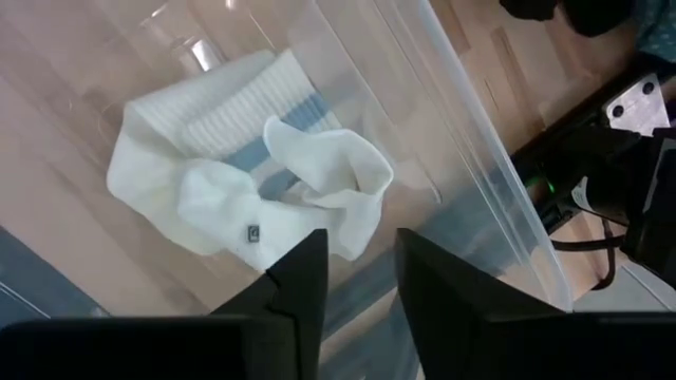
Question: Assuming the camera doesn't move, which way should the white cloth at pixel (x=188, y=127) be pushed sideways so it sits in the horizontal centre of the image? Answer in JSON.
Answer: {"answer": "right"}

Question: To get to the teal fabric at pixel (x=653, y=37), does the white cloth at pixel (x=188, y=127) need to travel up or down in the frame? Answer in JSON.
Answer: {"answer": "up"}

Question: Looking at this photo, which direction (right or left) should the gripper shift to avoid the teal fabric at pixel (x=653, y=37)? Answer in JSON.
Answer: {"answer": "left"}

